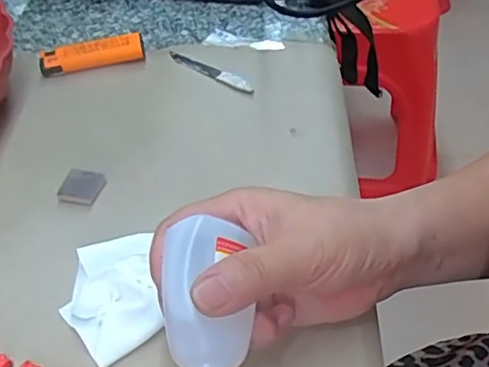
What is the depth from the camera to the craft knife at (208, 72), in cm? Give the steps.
Edge pixels: (169, 54), (254, 90)
Actual size parallel to the image plane ≈ 7.0 cm
Size in pixels = √((254 − 169)² + (90 − 54)²) = 92 px
Focal length ≈ 580 px
Distance from the camera = focal length × actual size ÷ size in pixels = 580 × 7.0 ÷ 92 = 44.1 cm
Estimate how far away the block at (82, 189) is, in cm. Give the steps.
Edge pixels: (62, 182), (102, 190)
Actual size parallel to the image plane ≈ 2.6 cm
Size in pixels = √((102 − 62)² + (190 − 182)²) = 41 px
Distance from the camera = focal length × actual size ÷ size in pixels = 580 × 2.6 ÷ 41 = 36.8 cm
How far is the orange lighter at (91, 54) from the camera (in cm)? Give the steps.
Edge pixels: (39, 65), (143, 45)
Actual size parallel to the image plane ≈ 8.2 cm
Size in pixels = √((143 − 39)² + (65 − 45)²) = 106 px
Distance from the camera = focal length × actual size ÷ size in pixels = 580 × 8.2 ÷ 106 = 44.9 cm
